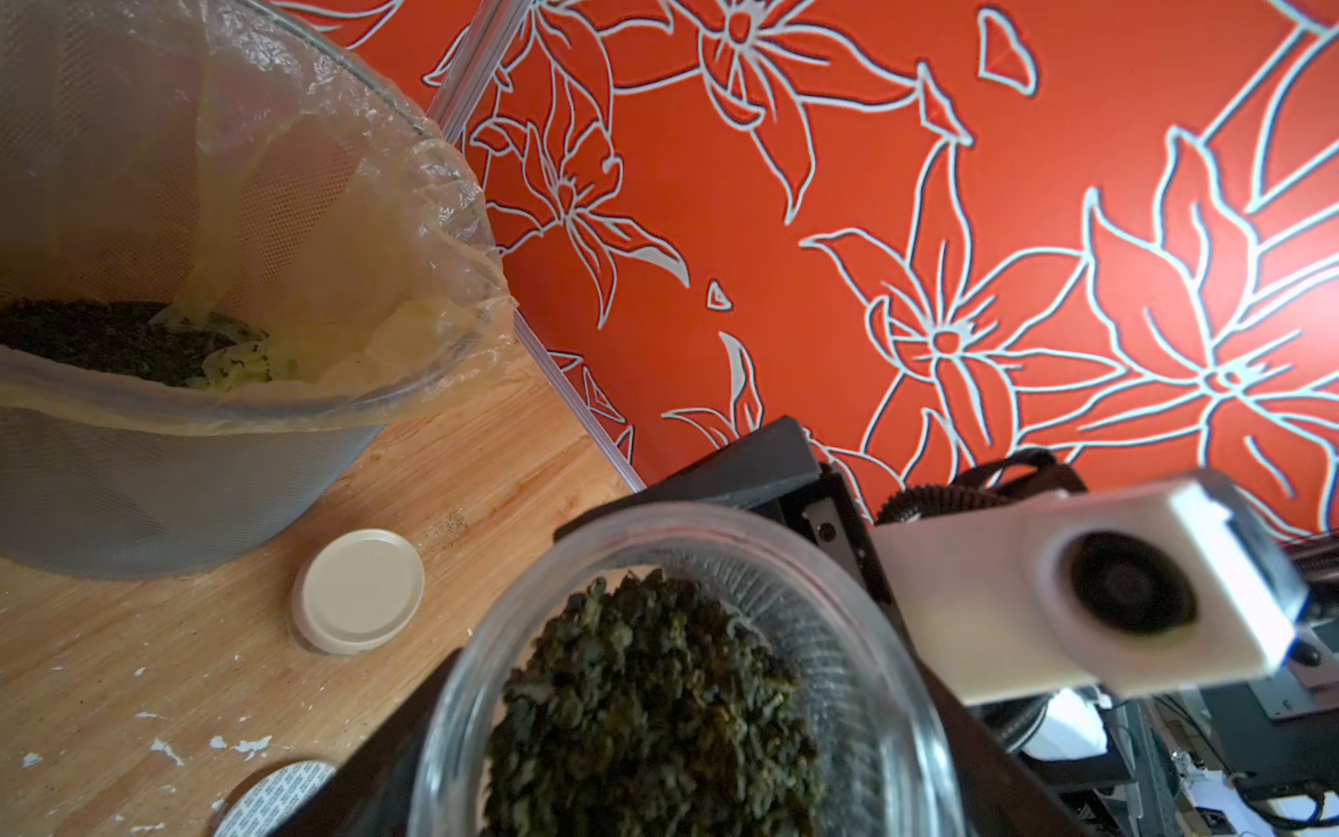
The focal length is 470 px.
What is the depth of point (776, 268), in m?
0.60
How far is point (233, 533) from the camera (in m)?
0.33
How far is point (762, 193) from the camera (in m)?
0.57
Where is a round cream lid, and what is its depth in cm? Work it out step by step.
Location: (360, 585)
Edges: (319, 552), (398, 631)
Size in the image = √((398 - 319)² + (631 - 552)²) = 112 px
Physical size ≈ 7.9 cm
Depth = focal length · physical size / size in the image = 470 · 7.9 / 112 = 33.2 cm
